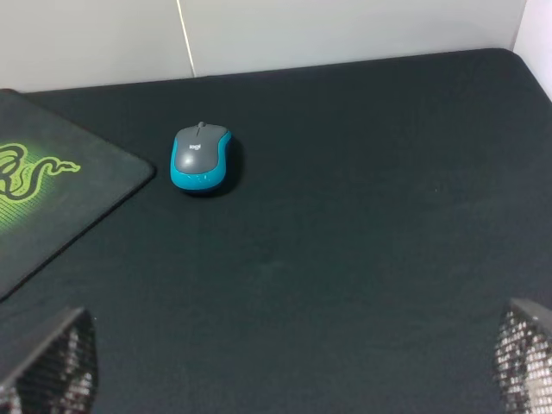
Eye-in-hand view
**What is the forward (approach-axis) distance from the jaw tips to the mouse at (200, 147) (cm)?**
around 38.8 cm

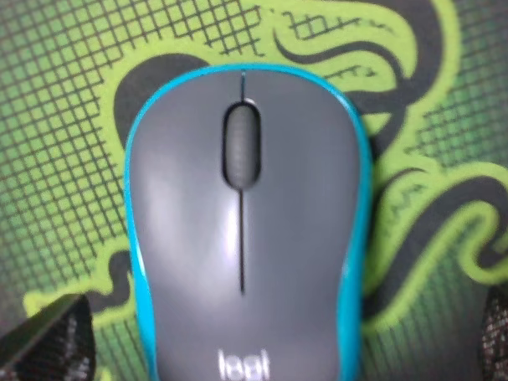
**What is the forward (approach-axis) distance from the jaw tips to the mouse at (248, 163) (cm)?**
around 0.9 cm

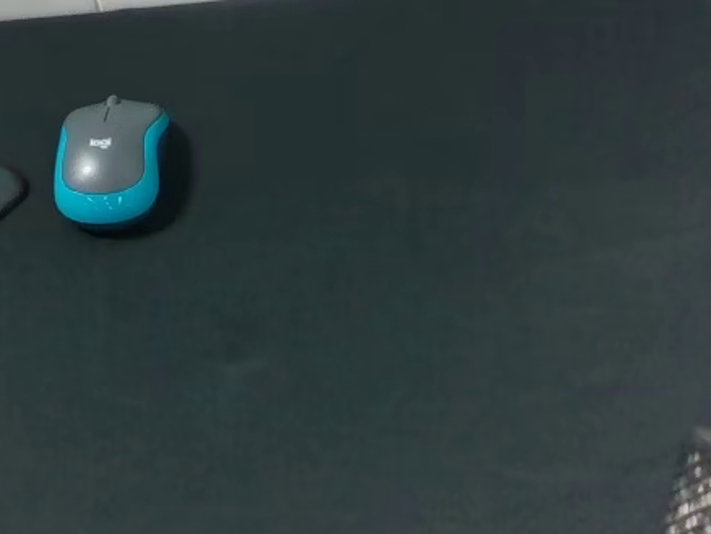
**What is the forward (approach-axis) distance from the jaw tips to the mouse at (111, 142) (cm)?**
around 38.8 cm

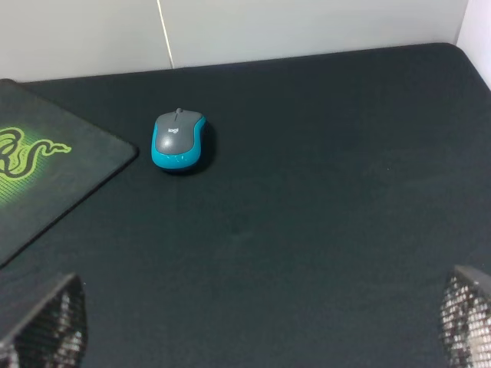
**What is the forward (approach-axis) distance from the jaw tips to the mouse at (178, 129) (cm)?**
around 38.9 cm

